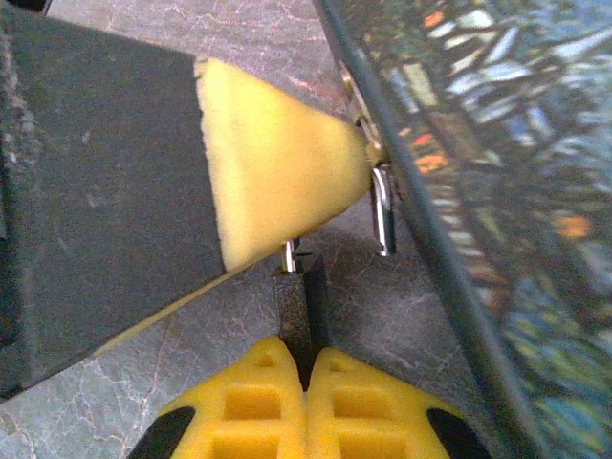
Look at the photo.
> Tell me how far into the scene the spot at <407, 348> sits, measured from the camera. No need to be exact. Write numbers in words.
eleven centimetres
> Estimate depth: the spot at <271, 57>. No need to be exact. Write numbers in words.
seventeen centimetres
> How far does the camera sit from the spot at <97, 401>? No need to be exact. Write numbers in words.
fourteen centimetres
> distance the spot at <80, 374> and the spot at <407, 348>
No need to be exact. Write numbers in words.
twelve centimetres
> The spot at <242, 95> vs the spot at <80, 374>: is the first one nearer the camera? Answer yes or no.
yes
